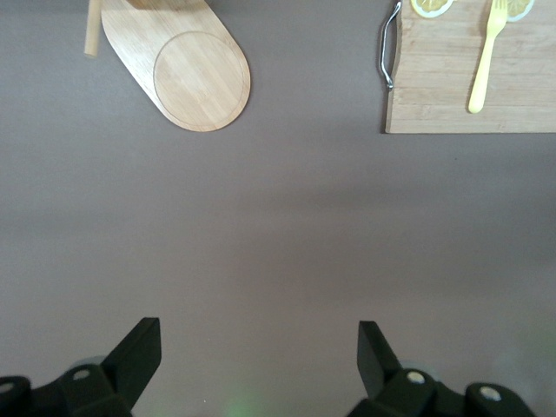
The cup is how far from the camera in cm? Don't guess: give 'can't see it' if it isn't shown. can't see it
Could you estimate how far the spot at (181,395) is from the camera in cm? 61.9 cm from the camera.
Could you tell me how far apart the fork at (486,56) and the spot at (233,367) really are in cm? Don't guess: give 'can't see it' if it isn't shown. Straight line: 64.8 cm.
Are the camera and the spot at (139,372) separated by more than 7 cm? yes
